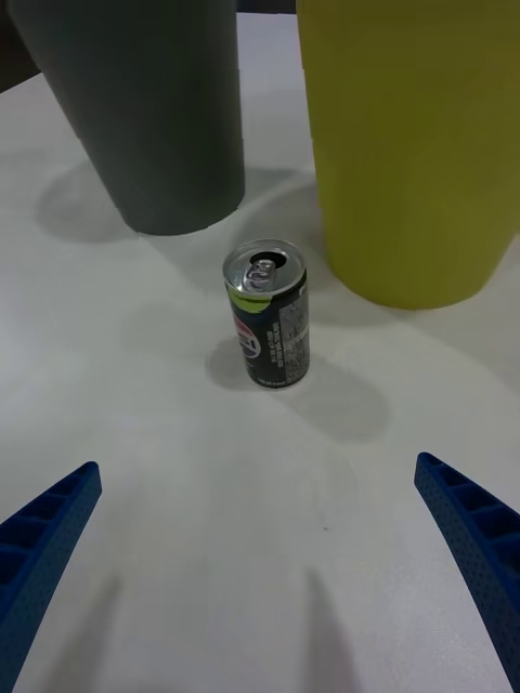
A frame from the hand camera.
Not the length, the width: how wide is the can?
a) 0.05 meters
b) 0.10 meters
a)
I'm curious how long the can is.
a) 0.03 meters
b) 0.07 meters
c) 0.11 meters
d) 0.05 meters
c)
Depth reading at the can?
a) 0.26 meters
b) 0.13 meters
a)
